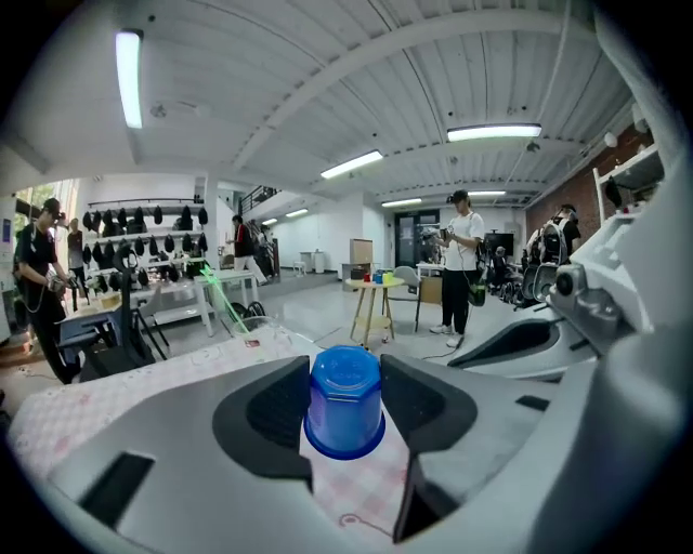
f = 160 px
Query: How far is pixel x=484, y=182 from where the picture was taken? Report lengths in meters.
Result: 3.24
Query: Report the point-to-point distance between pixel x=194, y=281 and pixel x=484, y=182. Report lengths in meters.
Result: 6.64
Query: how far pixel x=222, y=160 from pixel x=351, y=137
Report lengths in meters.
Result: 2.48
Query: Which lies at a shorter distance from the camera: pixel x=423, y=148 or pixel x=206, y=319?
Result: pixel x=206, y=319
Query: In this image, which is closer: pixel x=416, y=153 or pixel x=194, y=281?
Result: pixel x=194, y=281
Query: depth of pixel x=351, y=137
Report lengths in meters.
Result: 2.22
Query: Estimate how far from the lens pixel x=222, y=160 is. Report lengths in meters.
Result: 2.34
